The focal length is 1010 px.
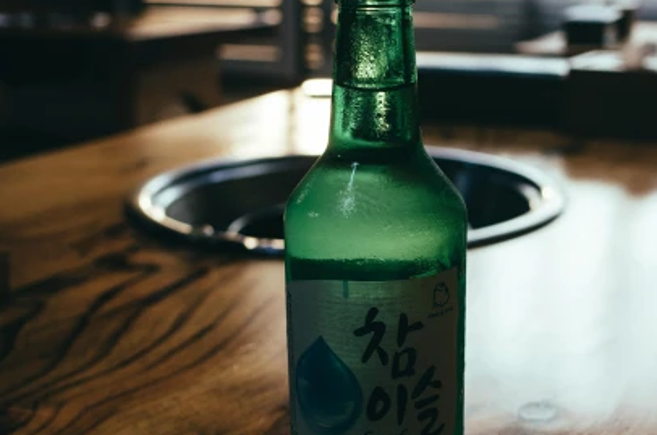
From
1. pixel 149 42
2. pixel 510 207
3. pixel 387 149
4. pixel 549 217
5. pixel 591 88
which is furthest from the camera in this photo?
pixel 149 42

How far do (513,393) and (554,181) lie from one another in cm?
61

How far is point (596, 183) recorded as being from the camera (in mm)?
1290

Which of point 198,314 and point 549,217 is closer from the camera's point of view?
point 198,314

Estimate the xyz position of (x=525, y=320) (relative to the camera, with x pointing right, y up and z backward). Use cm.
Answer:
(16, -9, -83)

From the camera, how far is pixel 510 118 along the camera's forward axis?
1726 mm

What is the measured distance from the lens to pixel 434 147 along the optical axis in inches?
58.6

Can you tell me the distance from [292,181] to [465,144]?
0.92 ft

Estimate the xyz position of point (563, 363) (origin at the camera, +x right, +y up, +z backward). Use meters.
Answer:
(0.18, -0.11, -0.75)

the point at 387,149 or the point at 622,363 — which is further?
the point at 622,363

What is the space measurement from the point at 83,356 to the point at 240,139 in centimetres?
86

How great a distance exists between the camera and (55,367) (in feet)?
2.46

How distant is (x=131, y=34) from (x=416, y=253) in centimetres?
338

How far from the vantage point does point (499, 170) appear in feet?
4.41

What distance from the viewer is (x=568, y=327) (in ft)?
2.67

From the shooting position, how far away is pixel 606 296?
0.88m

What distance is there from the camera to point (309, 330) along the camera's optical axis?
19.0 inches

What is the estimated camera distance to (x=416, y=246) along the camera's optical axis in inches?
20.0

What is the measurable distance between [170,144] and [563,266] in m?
0.79

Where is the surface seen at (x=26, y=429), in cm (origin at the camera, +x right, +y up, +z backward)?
(-19, -14, -66)

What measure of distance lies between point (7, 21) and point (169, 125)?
2783 millimetres

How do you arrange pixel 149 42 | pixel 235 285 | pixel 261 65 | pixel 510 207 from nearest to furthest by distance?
pixel 235 285, pixel 510 207, pixel 149 42, pixel 261 65

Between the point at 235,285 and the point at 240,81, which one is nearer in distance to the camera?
the point at 235,285
